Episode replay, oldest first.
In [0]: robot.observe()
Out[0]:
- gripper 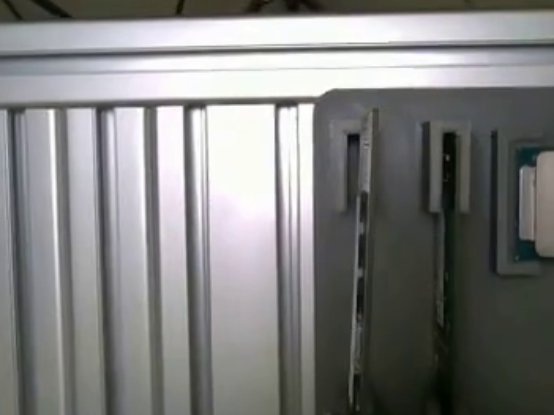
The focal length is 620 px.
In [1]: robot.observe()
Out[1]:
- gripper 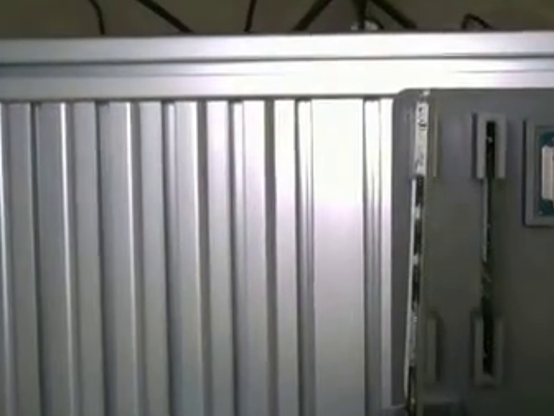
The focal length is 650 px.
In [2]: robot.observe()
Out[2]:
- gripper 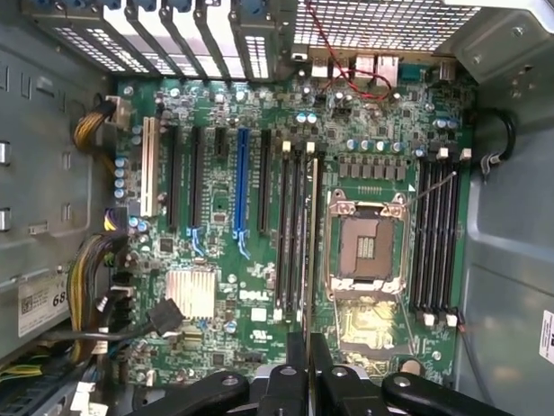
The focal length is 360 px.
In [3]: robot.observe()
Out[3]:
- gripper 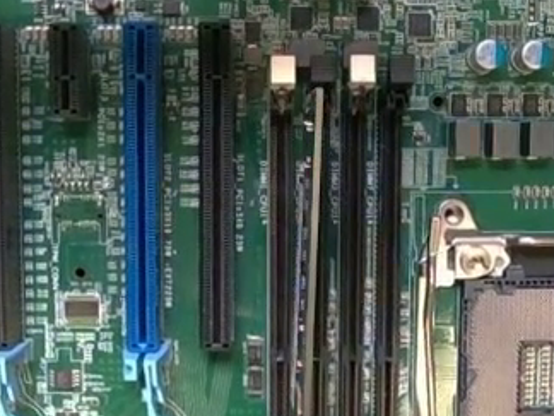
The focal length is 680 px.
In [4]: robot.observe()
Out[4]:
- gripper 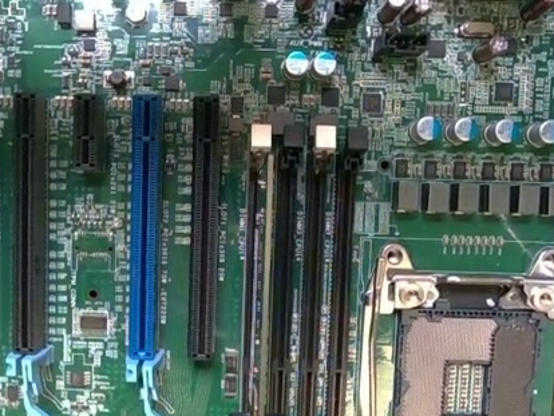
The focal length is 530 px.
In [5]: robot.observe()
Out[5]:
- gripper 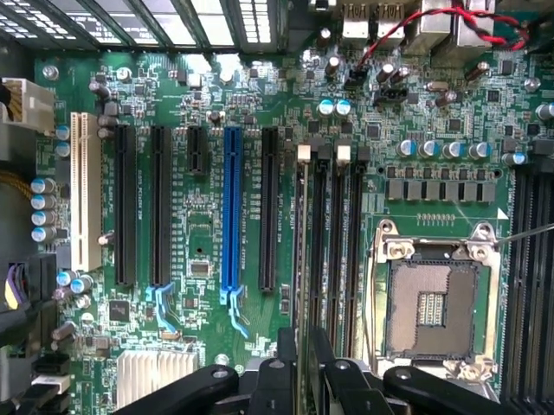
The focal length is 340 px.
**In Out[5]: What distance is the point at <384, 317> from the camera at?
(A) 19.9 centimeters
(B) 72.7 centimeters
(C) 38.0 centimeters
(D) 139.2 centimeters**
A

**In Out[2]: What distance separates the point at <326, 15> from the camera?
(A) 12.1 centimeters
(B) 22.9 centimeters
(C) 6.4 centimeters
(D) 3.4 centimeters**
B

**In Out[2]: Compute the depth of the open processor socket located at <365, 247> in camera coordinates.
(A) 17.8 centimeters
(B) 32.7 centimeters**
B

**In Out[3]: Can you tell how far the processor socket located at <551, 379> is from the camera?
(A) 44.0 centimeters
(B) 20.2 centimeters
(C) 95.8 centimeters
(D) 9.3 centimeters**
B

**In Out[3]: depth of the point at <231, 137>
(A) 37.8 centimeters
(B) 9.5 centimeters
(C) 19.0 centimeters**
C

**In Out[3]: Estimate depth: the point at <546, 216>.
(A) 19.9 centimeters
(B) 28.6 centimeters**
A

